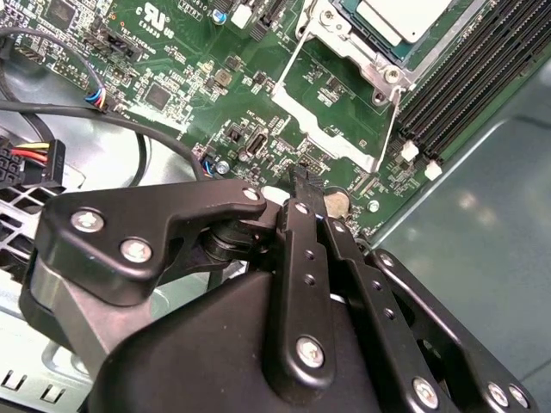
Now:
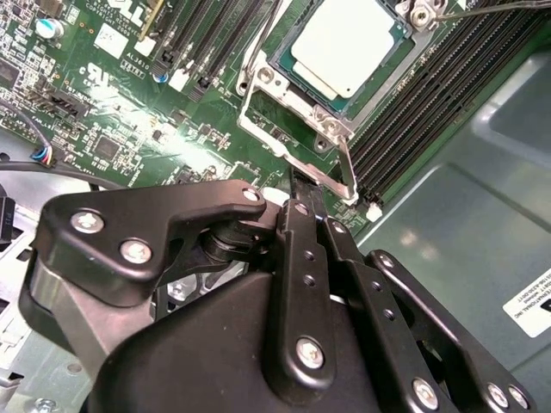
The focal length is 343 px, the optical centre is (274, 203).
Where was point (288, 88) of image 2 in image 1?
[351, 31]
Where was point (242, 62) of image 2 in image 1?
[303, 3]
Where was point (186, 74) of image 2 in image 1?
[249, 10]
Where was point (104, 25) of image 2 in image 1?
out of view
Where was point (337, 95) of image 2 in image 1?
[402, 39]
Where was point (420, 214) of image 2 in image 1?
[485, 170]
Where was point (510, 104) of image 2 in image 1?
out of view
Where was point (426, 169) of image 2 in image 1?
[488, 126]
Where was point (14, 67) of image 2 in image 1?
[70, 6]
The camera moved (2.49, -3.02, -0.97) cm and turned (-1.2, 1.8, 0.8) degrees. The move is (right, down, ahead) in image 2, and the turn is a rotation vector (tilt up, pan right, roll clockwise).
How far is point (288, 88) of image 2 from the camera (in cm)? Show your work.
Match in image 1: (351, 31)
Lens distortion: small
With the camera's turn undone = (351, 31) rotated by (1.2, -1.8, -0.8) degrees = (338, 22)
Shift in y = 22 - 88 = -66 px
Pixels from centre = 22 - 203 = -181 px
Depth = (focal length * move down - pixels from centre * move ahead) / shift = (343 * (-3.02) - (-181) * (-0.97)) / (-66) = (-1035.86 - 175.57) / (-66) = -1211.43 / (-66) = 18.4 cm
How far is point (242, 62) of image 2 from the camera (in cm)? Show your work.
Match in image 1: (303, 3)
Lens distortion: small
With the camera's turn undone = (303, 3) rotated by (1.2, -1.8, -0.8) degrees = (290, -7)
Shift in y = -7 - 62 = -69 px
Pixels from centre = -7 - 203 = -210 px
Depth = (focal length * move down - pixels from centre * move ahead) / shift = (343 * (-3.02) - (-210) * (-0.97)) / (-69) = (-1035.86 - 203.7) / (-69) = -1239.56 / (-69) = 18.0 cm
